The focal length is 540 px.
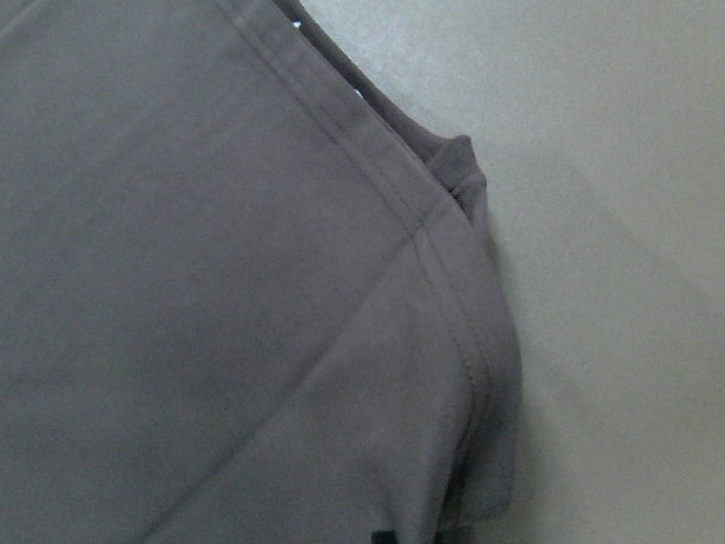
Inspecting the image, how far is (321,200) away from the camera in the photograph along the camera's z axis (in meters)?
0.243

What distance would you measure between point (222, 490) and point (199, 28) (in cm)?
22.0

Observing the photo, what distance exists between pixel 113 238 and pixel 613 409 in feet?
0.753

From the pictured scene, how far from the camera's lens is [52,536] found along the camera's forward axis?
234mm

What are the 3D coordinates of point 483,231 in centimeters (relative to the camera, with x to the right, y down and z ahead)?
(5.0, -1.7, 22.4)

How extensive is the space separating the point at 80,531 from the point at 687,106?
0.310m

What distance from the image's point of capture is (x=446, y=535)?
0.201m

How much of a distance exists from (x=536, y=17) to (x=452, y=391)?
169mm

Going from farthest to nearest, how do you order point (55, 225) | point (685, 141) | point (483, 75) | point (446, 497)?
1. point (55, 225)
2. point (483, 75)
3. point (685, 141)
4. point (446, 497)

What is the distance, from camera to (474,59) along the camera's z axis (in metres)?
0.244

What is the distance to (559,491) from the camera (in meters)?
0.202

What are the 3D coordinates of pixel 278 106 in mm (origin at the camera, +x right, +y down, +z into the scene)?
(-39, -78, 256)

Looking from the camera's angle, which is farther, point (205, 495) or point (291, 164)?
point (291, 164)

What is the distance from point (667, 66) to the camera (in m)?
0.226

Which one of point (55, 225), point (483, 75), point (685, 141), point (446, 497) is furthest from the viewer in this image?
point (55, 225)

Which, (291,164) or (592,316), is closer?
(592,316)

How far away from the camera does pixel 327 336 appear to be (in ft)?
0.753

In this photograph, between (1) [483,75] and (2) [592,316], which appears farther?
(1) [483,75]

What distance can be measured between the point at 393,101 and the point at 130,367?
0.168 metres

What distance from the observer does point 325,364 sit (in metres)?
0.226

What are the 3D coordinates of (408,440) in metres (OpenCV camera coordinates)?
(0.017, 0.062, 0.201)

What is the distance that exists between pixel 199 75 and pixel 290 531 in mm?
213

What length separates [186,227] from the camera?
253 mm
